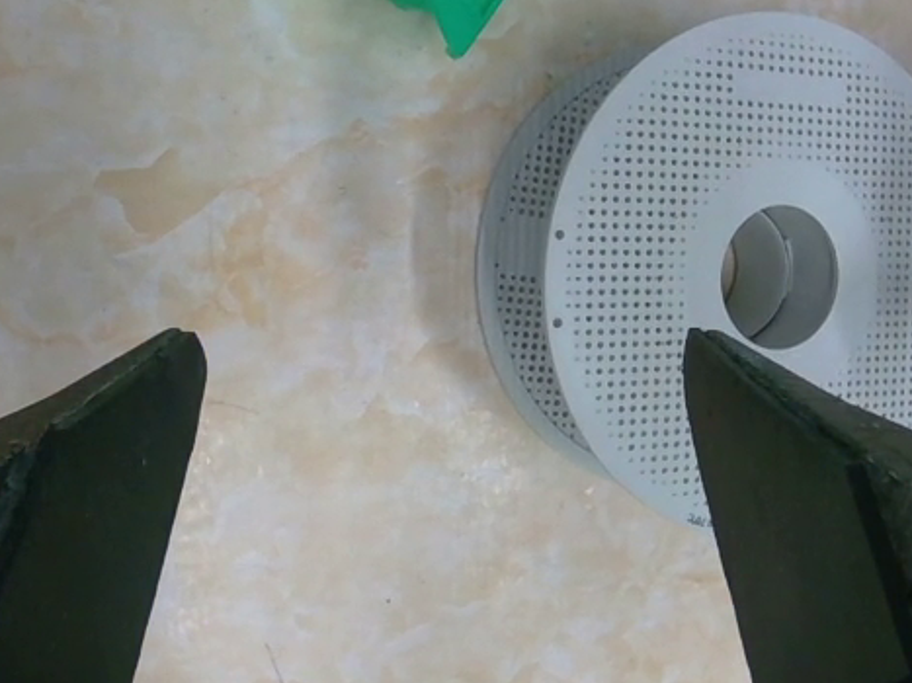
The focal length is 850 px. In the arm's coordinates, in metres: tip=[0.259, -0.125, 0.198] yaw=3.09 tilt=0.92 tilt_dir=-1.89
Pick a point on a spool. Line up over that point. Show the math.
Spool: pixel (752, 260)
Going straight down, the gripper lands at: (285, 284)
Error right in the image ≈ 0.204 m
Error up in the image ≈ 0.009 m
Image right, in the arm's axes = (cos(yaw), sin(yaw)) = (cos(3.09), sin(3.09)) = (-0.999, 0.052)
Image up, in the arm's axes = (-sin(yaw), cos(yaw)) = (-0.052, -0.999)
Move = error right * image right + error up * image up = 0.204 * (-0.999, 0.052) + 0.009 * (-0.052, -0.999) = (-0.204, 0.002) m
Target = tip + move = (0.259, -0.125) + (-0.204, 0.002) = (0.055, -0.123) m
Distance to move = sqrt((-0.204)^2 + 0.002^2) = 0.204 m
Lined up already (within 0.02 m)? 0.204 >= 0.02, so no
